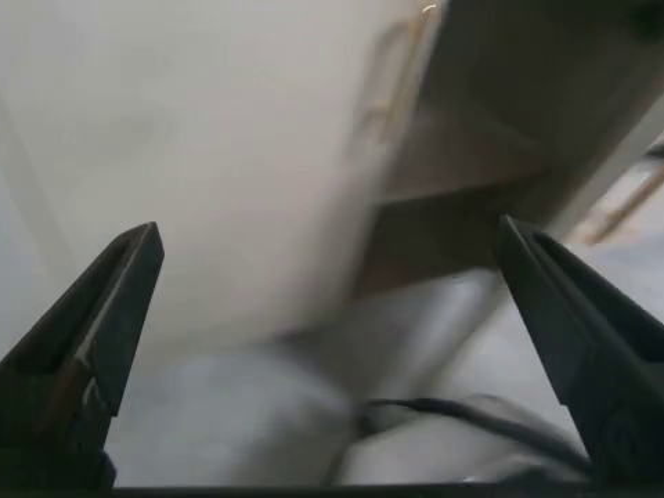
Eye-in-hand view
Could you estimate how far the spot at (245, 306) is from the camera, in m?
0.689 metres
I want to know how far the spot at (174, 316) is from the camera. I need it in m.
0.627 metres
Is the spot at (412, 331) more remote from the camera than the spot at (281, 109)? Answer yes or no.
yes
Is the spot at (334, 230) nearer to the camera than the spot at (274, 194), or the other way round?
the spot at (274, 194)
